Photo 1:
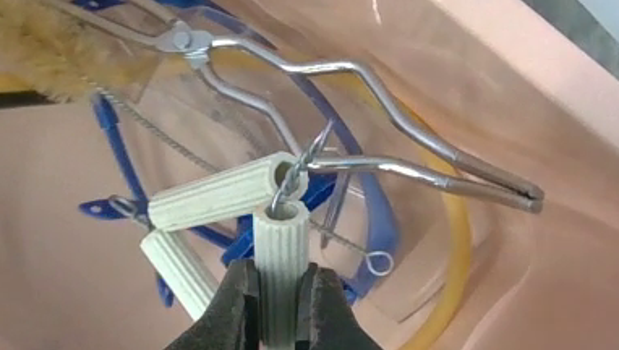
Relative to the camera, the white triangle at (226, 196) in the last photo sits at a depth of 14.5 centimetres.
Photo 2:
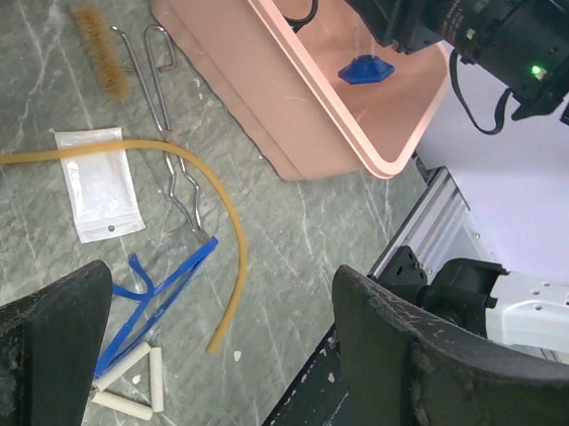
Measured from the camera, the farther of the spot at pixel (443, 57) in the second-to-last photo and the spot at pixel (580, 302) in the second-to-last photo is the spot at pixel (580, 302) in the second-to-last photo.
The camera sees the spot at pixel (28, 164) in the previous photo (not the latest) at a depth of 28.0 centimetres.
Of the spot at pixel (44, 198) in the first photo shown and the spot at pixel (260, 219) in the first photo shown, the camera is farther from the spot at pixel (44, 198) in the first photo shown.
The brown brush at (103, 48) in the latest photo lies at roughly 39.3 centimetres from the camera.
